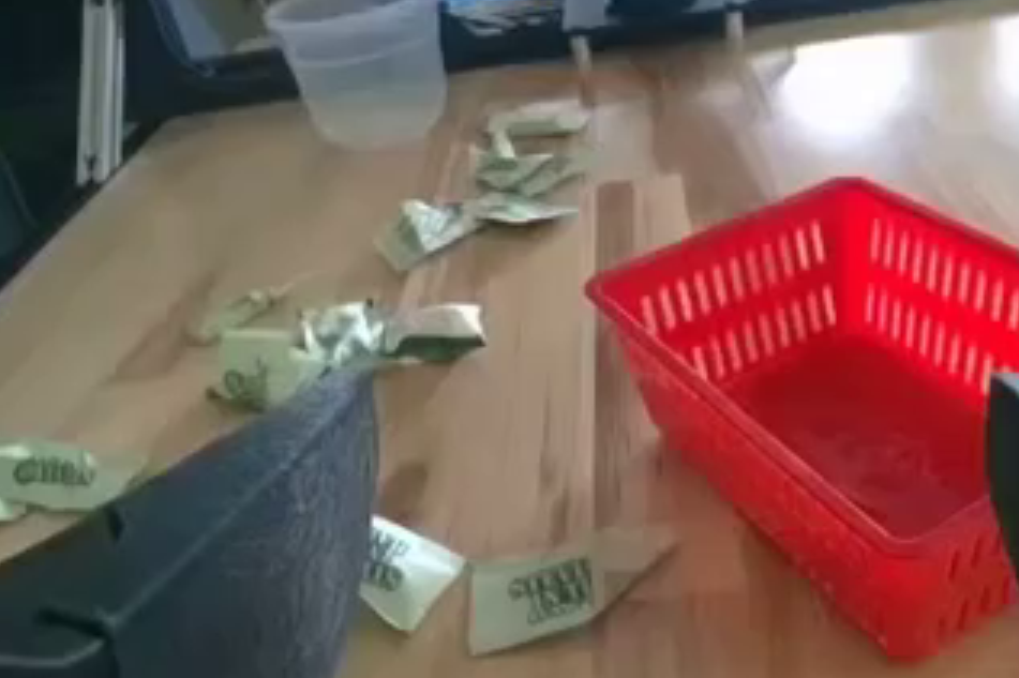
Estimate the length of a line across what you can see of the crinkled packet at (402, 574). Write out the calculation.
Real size ~ 2.6 cm
Edge pixels: (380, 619), (420, 539)
Size in pixels = sqrt((420 - 380)**2 + (619 - 539)**2) = 89 px
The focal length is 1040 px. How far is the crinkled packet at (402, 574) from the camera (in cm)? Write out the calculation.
Distance from the camera = focal length * real size / size in pixels = 1040 * 2.6 / 89 = 30.4 cm
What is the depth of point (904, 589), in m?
0.234
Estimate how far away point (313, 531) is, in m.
0.087
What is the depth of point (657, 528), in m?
0.315
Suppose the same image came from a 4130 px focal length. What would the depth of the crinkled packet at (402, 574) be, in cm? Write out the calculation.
Distance from the camera = focal length * real size / size in pixels = 4130 * 2.6 / 89 = 120.7 cm
